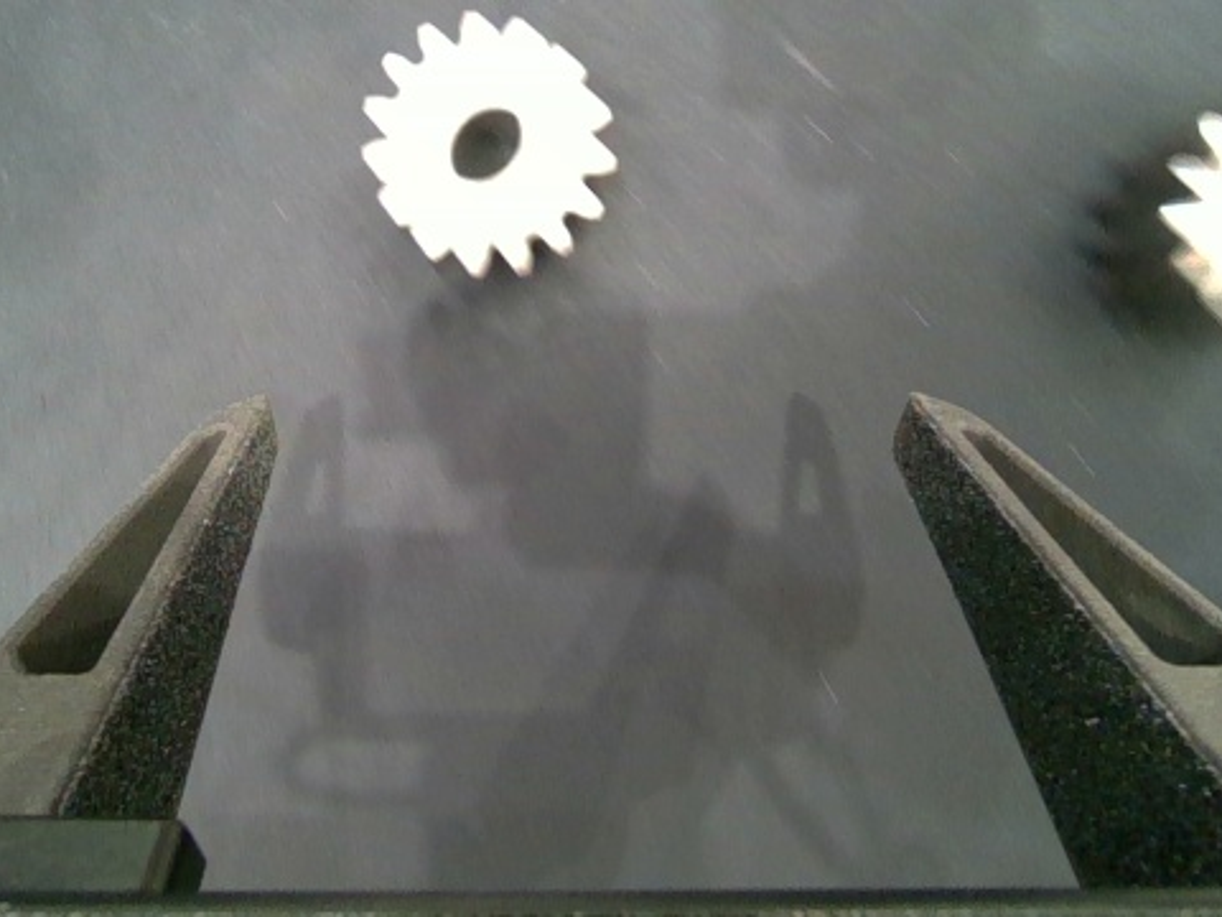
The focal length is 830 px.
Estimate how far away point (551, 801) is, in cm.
18.9
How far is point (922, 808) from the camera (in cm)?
18.4
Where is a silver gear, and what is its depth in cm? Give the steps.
Position in the image: (474, 217)
Edge pixels: (400, 226), (576, 63)
Span in the image = sqrt((576 - 400)^2 + (226 - 63)^2) = 240 px
Physical span: about 4.2 cm
Depth = focal length * physical span / span in the image = 830 * 4.2 / 240 = 14.5 cm
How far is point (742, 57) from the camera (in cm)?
16.2
